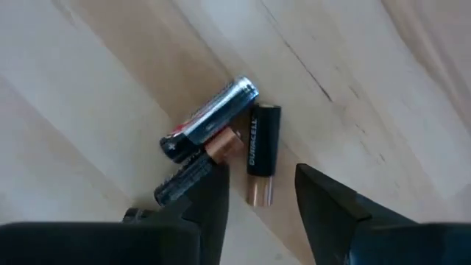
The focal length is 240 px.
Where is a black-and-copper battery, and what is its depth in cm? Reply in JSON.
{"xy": [266, 112], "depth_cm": 10.6}
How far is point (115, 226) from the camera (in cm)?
3.7
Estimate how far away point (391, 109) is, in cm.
12.3
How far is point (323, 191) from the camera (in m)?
0.08
